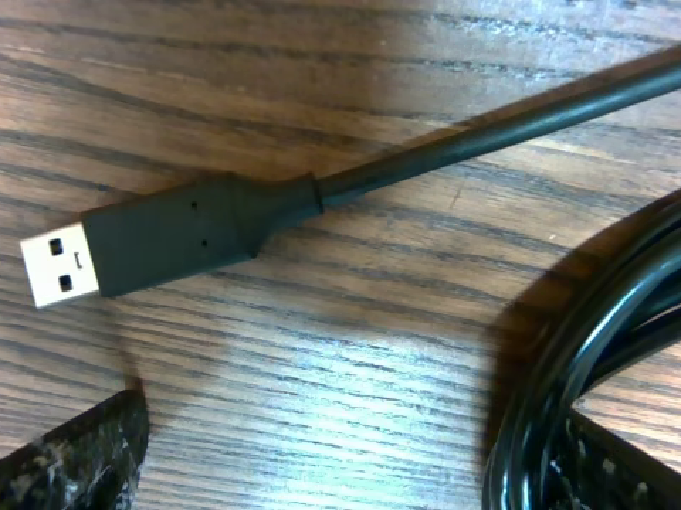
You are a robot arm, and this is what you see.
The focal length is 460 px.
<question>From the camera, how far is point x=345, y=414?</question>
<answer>95 mm</answer>
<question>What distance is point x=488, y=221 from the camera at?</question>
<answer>77 mm</answer>
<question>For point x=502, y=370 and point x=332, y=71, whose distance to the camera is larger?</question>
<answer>Point x=502, y=370</answer>
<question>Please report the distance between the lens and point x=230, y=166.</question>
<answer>75 mm</answer>
